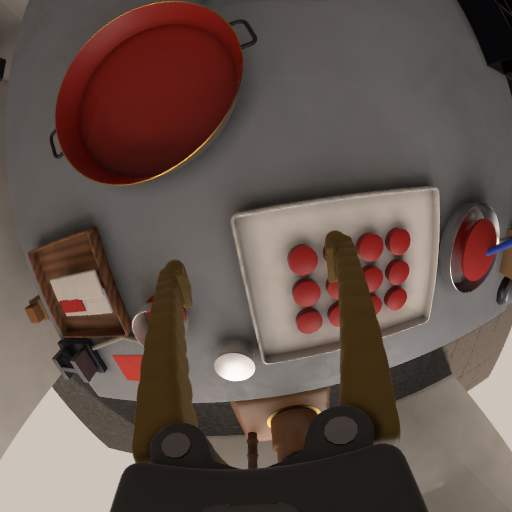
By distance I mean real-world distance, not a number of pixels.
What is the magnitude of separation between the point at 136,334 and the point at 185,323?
0.132m

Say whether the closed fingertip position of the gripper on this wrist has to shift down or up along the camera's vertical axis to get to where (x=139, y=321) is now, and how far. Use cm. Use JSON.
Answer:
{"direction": "down", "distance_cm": 16.0}

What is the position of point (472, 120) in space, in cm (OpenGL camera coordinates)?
(66.2, 41.4, -39.7)

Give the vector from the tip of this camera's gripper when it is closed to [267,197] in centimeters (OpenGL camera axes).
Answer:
(2.4, 13.1, -24.5)

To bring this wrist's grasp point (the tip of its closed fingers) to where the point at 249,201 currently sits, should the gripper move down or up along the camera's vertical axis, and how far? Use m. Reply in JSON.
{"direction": "up", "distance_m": 0.123}

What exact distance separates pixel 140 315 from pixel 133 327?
0.046m

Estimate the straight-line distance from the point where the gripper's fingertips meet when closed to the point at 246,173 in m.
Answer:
0.292

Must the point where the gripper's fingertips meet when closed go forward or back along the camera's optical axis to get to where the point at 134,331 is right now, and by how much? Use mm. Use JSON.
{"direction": "forward", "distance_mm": 263}

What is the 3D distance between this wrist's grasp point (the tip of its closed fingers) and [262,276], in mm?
296

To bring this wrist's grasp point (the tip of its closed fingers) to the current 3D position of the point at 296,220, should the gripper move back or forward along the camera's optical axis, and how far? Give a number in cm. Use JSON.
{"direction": "forward", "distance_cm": 25.5}

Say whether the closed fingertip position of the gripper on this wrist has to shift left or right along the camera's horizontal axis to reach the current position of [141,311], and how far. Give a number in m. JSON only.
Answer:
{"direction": "left", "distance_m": 0.261}

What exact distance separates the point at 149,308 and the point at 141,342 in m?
0.110

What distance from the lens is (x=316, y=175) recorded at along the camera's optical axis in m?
0.465

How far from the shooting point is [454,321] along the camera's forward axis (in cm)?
60.5

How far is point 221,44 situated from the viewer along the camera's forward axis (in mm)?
362

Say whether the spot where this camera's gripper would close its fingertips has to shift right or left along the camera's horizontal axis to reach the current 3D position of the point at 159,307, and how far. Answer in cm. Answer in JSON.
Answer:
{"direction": "left", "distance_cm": 6.4}

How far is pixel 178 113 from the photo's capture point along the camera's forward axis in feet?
1.356

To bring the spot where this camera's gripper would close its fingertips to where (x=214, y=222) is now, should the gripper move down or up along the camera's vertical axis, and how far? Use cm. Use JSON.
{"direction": "up", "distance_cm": 8.0}

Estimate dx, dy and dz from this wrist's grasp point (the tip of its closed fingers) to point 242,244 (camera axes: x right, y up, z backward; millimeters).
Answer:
(-29, 33, -269)

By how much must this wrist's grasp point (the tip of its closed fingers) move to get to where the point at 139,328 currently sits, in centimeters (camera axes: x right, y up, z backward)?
(-29.8, -17.8, -28.9)
